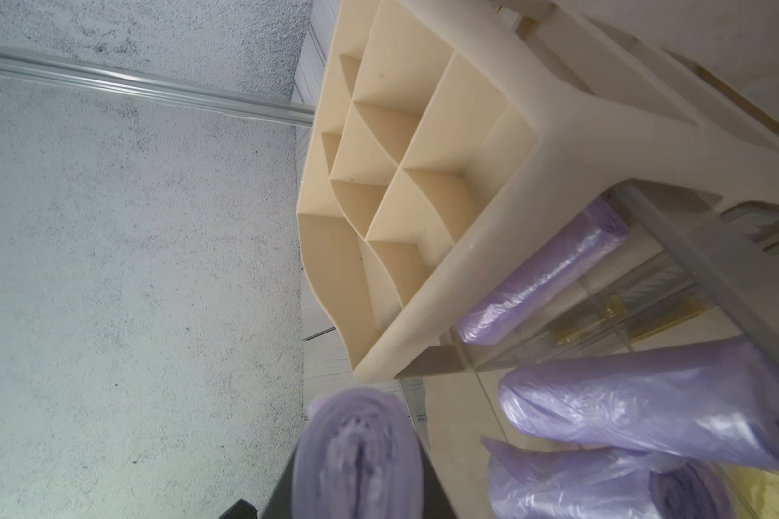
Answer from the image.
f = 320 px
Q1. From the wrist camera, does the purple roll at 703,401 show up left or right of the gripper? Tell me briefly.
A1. Right!

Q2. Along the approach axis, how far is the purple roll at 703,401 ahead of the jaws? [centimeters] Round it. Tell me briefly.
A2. Looks like 1 centimetre.

